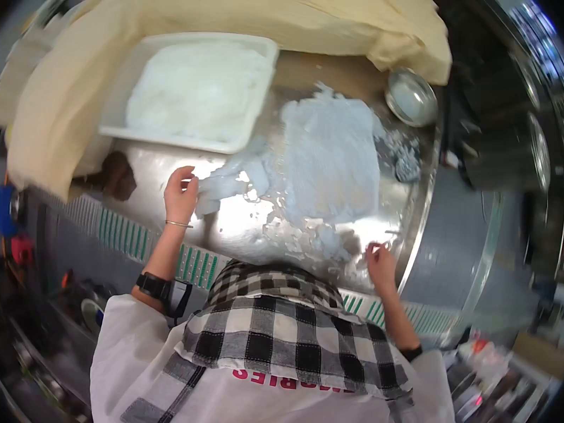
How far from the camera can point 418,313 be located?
1322 millimetres

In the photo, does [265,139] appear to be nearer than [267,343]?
No

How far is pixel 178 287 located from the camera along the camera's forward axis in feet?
1.010

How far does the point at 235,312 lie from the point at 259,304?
2.9cm

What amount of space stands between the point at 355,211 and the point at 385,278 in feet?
0.613

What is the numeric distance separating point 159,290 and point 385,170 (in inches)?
22.56

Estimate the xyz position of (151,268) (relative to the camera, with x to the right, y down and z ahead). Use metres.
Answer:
(-0.219, 0.096, 0.308)

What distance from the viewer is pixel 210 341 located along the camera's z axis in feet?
0.548

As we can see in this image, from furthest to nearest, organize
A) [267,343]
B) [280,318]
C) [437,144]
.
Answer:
[437,144], [280,318], [267,343]

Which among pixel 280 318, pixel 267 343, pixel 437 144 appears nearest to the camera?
pixel 267 343

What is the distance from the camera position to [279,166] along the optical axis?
0.500m

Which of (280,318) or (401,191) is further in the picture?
(401,191)

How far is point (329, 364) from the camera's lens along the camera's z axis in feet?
0.535

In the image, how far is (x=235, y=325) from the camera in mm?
187

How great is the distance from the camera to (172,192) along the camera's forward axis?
0.352 meters

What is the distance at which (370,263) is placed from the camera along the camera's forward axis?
42.0 cm

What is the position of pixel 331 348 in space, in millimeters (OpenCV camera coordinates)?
(51, 137, 183)

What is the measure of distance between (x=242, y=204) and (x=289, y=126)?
8.53 inches

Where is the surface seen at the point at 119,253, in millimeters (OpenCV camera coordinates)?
(-1071, 281, 1122)

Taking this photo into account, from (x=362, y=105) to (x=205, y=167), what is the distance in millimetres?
430

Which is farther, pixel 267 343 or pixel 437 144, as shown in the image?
pixel 437 144

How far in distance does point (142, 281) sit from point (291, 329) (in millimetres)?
260

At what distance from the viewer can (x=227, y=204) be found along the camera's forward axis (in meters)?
0.497
